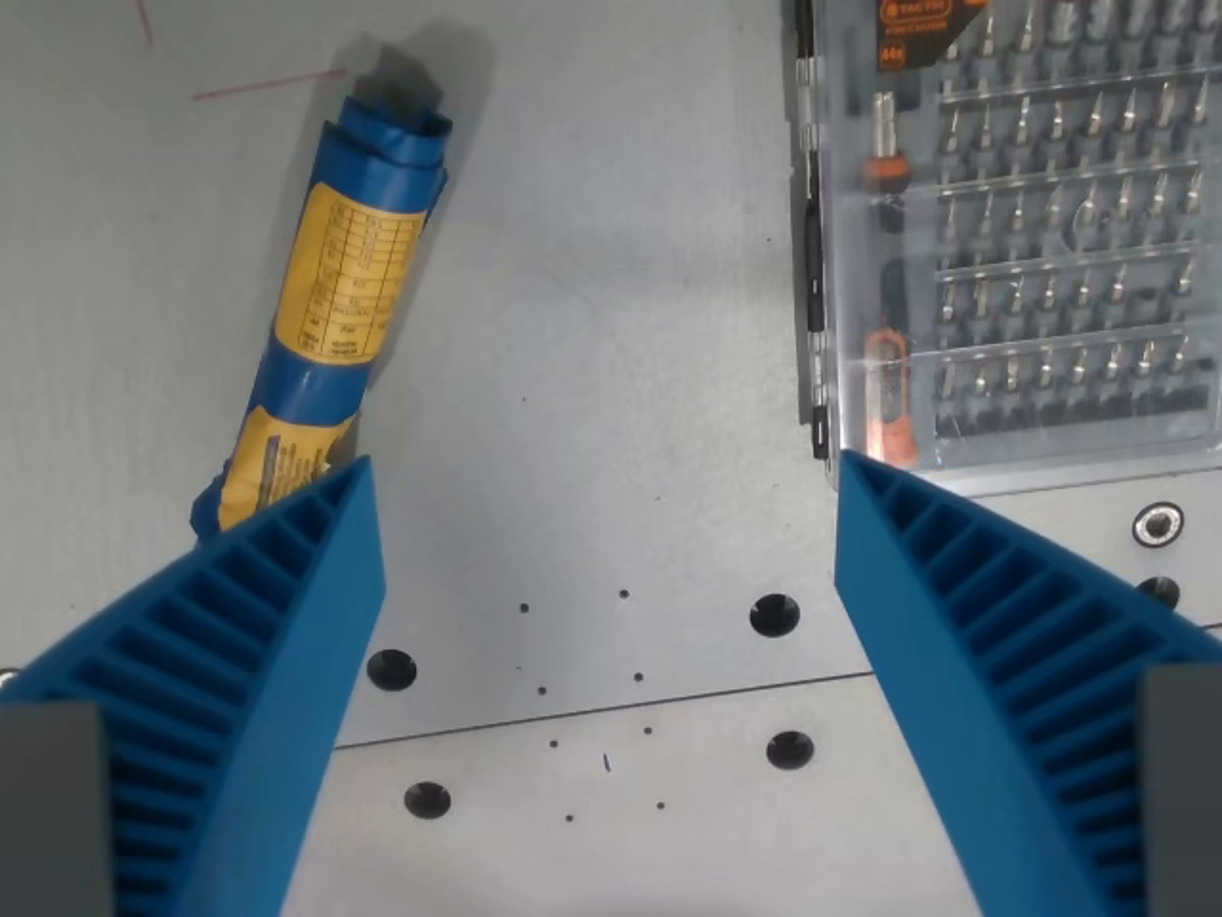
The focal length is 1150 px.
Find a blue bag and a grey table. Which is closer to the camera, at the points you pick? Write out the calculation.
Blue bag: pixel (344, 289), depth ≈ 32.6 cm
Grey table: pixel (611, 344), depth ≈ 37.3 cm
Comparison: 32.6 < 37.3
Closer: blue bag
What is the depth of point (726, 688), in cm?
43.3
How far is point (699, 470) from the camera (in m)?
0.393
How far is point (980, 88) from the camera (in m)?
0.328
